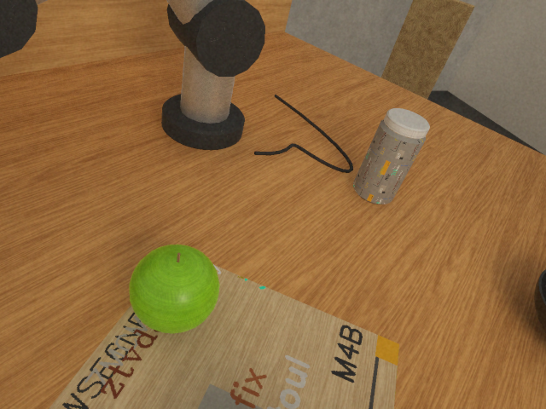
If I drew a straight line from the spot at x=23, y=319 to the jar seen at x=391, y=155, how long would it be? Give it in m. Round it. 0.48
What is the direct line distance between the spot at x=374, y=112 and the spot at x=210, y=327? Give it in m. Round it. 0.67
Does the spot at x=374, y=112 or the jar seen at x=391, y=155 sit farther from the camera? spot at x=374, y=112
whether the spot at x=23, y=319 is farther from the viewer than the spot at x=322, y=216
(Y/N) N
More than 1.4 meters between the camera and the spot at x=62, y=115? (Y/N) N
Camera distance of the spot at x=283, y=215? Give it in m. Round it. 0.55
